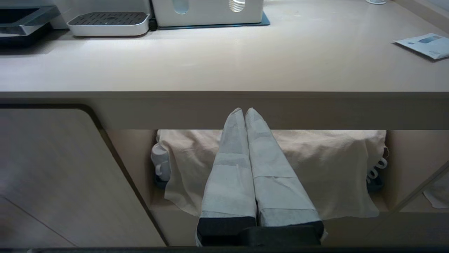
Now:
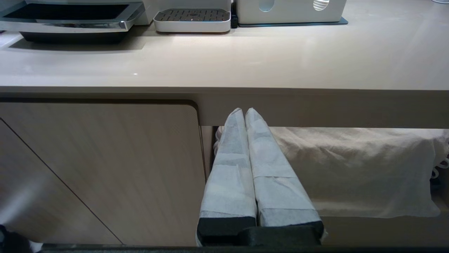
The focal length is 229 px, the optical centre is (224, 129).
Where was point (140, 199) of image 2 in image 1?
[73, 202]
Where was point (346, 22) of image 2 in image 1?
[268, 23]
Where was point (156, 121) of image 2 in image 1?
[53, 126]
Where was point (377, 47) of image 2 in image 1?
[285, 48]
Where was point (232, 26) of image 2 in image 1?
[150, 29]
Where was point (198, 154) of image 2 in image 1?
[109, 157]
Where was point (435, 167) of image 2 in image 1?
[373, 167]
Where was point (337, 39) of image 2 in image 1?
[249, 41]
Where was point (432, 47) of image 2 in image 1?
[340, 49]
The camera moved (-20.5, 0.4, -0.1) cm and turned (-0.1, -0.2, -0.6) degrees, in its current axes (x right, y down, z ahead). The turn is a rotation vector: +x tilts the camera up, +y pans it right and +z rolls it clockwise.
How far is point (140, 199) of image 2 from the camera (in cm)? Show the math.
Same point in image 1: (73, 202)
Lens distortion: small
With the camera's turn undone = (73, 202) rotated by (0.1, 0.2, 0.6) degrees = (73, 200)
Disparity in x = 73 - 140 = -67 px
Pixels from centre = 73 - 224 = -151 px
Depth = (focal length × move right - pixels from centre × move ahead) / disparity = (229 × (-20.5) - (-151) × (-0.1)) / (-67) = (-4694.5 - 15.1) / (-67) = -4709.6 / (-67) = 70.3 cm
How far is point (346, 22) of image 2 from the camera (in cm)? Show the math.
Same point in image 1: (268, 23)
Lens distortion: small
With the camera's turn undone = (268, 23) rotated by (0.1, 0.2, 0.6) degrees = (270, 23)
Disparity in x = 270 - 346 = -76 px
Pixels from centre = 270 - 224 = 46 px
Depth = (focal length × move right - pixels from centre × move ahead) / disparity = (229 × (-20.5) - 46 × (-0.1)) / (-76) = (-4694.5 - (-4.6)) / (-76) = -4689.9 / (-76) = 61.7 cm
